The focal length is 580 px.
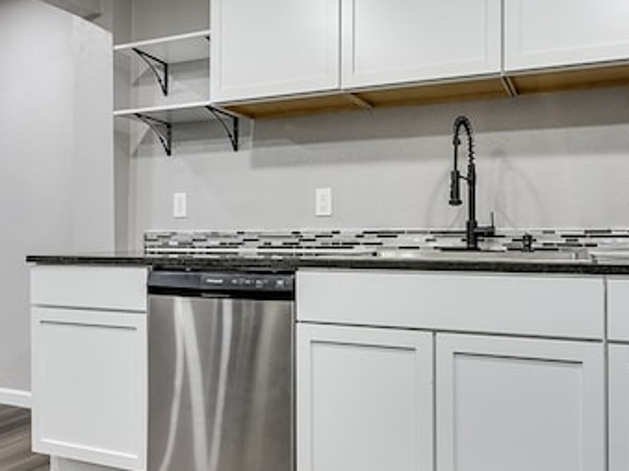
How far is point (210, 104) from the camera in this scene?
7.82 ft

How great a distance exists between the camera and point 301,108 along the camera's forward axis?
2432mm

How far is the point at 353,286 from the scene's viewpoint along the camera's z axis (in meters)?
1.70

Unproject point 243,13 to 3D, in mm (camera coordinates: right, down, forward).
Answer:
(-262, -852, 2273)

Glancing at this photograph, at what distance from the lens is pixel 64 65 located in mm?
3284

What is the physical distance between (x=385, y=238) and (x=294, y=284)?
0.65 m

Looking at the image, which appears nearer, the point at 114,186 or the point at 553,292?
the point at 553,292

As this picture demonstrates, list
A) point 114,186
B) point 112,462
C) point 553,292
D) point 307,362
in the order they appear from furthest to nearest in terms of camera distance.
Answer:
point 114,186
point 112,462
point 307,362
point 553,292

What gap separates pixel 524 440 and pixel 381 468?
43cm

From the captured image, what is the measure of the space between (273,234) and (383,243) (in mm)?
529

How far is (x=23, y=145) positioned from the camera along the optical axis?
3.44 meters

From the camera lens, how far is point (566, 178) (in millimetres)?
2015

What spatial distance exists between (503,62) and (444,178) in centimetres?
54

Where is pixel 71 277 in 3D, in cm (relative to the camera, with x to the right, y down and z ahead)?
(-89, 16, 226)

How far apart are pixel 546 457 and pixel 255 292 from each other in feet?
3.18

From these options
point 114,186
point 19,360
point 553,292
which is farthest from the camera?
point 19,360

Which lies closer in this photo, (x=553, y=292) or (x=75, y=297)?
(x=553, y=292)

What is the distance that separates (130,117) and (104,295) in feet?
3.30

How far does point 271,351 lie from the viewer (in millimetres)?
1833

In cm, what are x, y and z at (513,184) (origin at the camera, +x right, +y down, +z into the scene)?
(75, -19, 211)

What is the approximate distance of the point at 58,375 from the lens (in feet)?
7.53

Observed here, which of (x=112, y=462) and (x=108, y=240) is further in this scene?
(x=108, y=240)

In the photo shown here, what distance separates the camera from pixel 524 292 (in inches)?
57.7
